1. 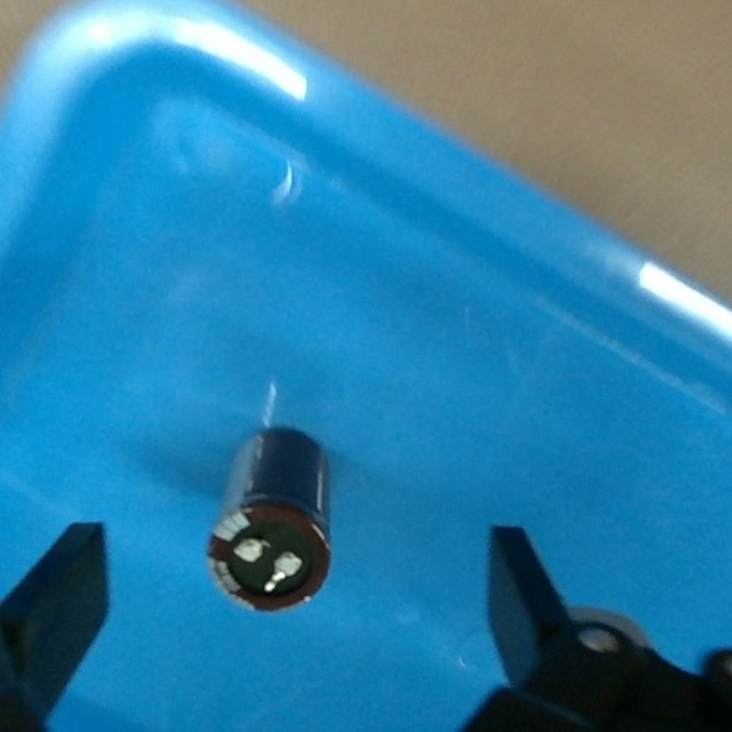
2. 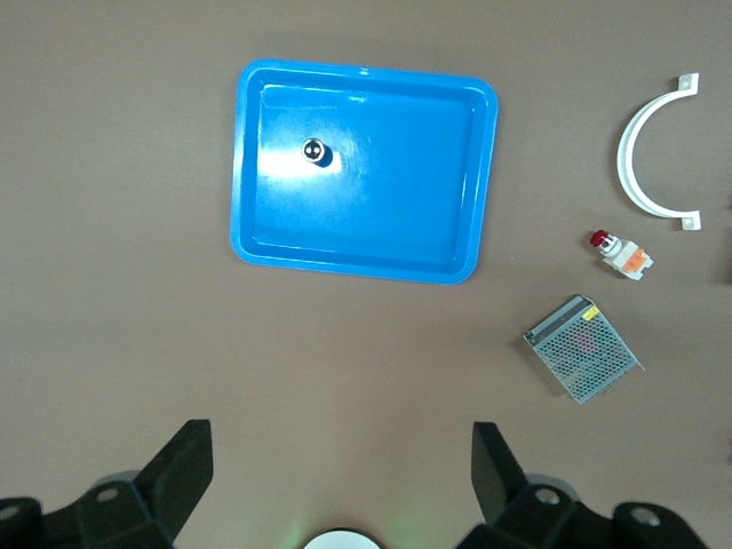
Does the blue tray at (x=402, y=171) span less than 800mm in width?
yes
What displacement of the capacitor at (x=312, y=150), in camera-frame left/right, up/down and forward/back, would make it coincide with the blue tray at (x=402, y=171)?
115mm right, 14mm down, 49mm forward
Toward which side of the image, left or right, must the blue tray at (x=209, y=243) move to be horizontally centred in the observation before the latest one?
right
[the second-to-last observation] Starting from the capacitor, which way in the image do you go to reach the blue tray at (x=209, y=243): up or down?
up
